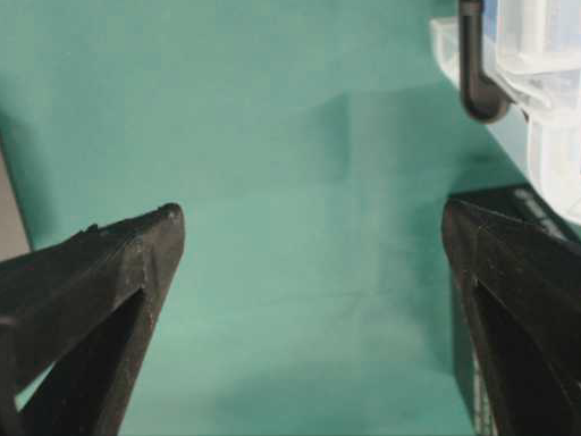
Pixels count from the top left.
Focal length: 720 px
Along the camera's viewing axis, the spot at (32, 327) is 4 inches out.
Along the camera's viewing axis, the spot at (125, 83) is 15 inches out.
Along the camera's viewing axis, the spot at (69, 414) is 5 inches out.
